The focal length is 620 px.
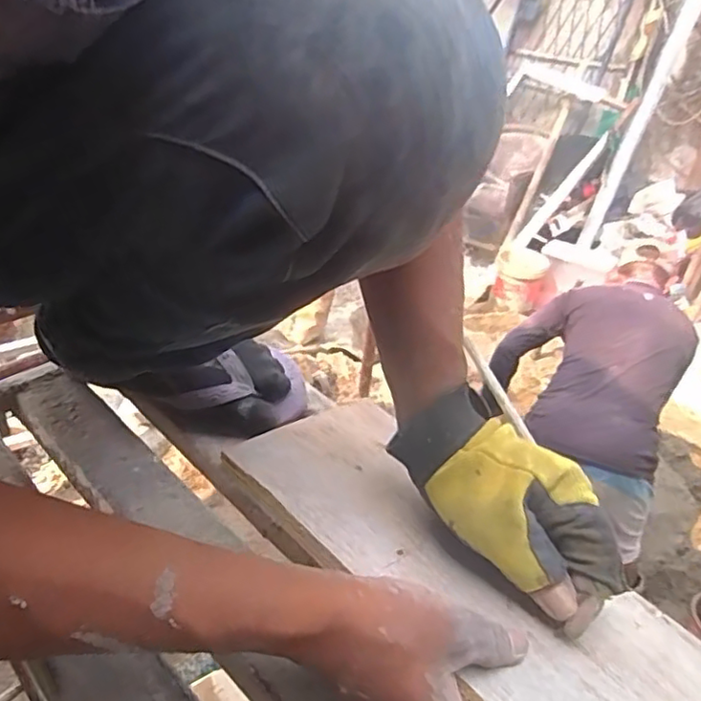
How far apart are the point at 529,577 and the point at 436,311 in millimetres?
161

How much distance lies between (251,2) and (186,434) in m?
0.395

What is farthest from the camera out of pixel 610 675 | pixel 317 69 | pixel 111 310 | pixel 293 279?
pixel 111 310

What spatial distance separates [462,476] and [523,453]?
3.6cm

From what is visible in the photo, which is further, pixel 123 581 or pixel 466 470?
pixel 466 470

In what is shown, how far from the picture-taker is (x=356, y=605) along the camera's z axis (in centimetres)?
28.3

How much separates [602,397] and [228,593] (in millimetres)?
1786

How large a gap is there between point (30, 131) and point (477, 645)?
31.5 cm

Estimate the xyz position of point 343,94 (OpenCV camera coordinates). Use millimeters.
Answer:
(-4, -81, 221)

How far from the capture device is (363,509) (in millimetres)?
406

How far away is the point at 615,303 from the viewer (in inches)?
79.88

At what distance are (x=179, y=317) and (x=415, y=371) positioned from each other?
0.477 feet

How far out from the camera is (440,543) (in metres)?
0.394

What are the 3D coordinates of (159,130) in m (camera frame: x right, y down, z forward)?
(-0.075, -0.082, 0.249)

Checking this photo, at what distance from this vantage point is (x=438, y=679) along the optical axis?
0.281m

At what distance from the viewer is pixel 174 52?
0.244m

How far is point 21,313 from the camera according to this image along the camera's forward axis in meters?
0.716

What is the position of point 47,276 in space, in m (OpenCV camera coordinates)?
(-0.197, -0.046, 0.399)

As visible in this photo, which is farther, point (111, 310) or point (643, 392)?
point (643, 392)

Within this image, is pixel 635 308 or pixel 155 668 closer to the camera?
pixel 155 668

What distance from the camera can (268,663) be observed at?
373mm

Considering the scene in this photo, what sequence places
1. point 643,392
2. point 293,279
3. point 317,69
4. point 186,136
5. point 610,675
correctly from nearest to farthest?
point 317,69 < point 186,136 < point 293,279 < point 610,675 < point 643,392

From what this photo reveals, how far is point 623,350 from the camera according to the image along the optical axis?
1926mm
